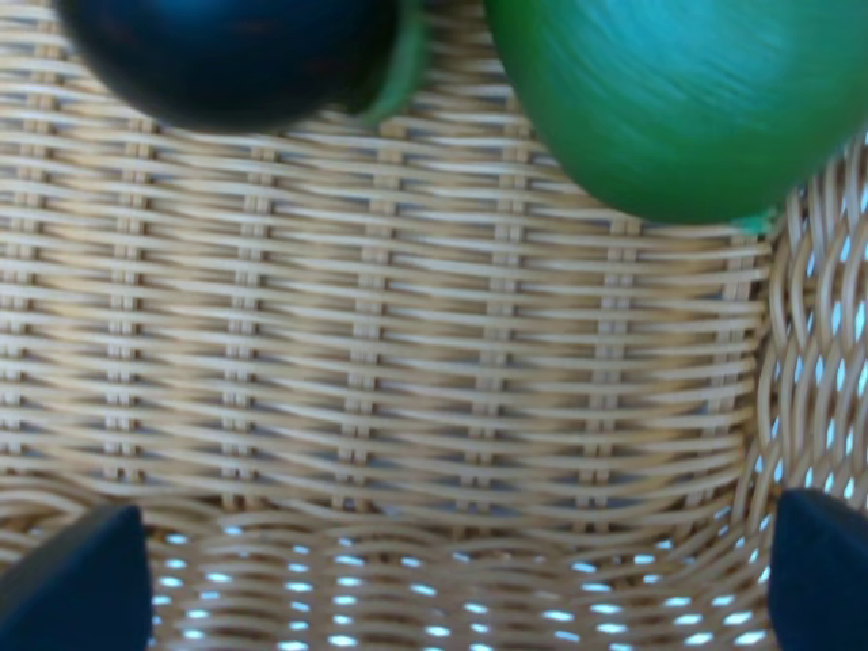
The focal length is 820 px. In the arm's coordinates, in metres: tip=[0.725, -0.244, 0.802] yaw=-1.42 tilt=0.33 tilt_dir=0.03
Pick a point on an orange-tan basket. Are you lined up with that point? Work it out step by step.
Orange-tan basket: at (408, 393)
Spot straight below the gripper: (443, 447)
Offset right in the image ~ -0.007 m
Offset up in the image ~ 0.012 m
Image right, in the arm's axes = (cos(yaw), sin(yaw)) = (cos(-1.42), sin(-1.42)) = (0.150, -0.989)
Image up, in the arm's axes = (-sin(yaw), cos(yaw)) = (0.989, 0.150)
Move = offset right * image right + offset up * image up = -0.007 * (0.150, -0.989) + 0.012 * (0.989, 0.150) = (0.011, 0.009) m
Goal = tip + move = (0.725, -0.244) + (0.011, 0.009) = (0.736, -0.235) m
Length of the move = sqrt(0.011**2 + 0.009**2) = 0.014 m
Lined up (within 0.02 m)? 0.014 < 0.02, so yes
